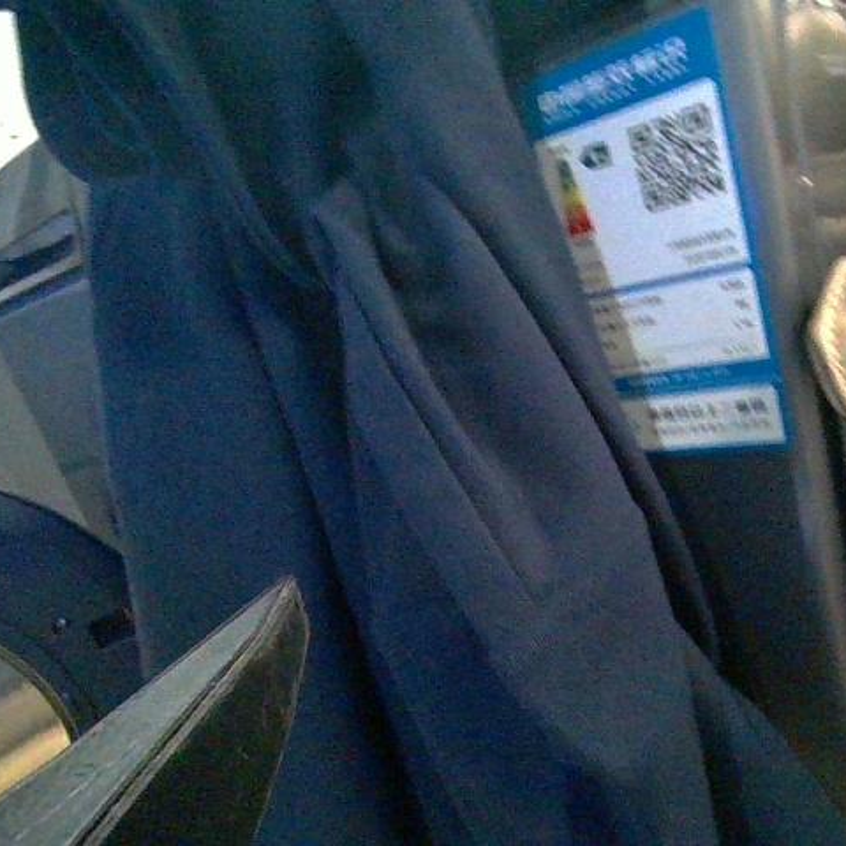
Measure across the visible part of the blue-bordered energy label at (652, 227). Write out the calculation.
Actual span ≈ 13.3 cm
Edge pixels: (612, 42), (701, 450)
Span in the image = √((701 - 612)² + (450 - 42)²) = 418 px
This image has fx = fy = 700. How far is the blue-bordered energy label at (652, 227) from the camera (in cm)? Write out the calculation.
Distance = focal length · actual span / span in the image = 700 · 13.3 / 418 = 22.3 cm
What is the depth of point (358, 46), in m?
0.174
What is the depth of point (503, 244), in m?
0.177
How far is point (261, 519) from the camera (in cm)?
23.1
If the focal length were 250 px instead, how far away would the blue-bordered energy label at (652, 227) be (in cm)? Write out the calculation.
Distance = focal length · actual span / span in the image = 250 · 13.3 / 418 = 8.0 cm
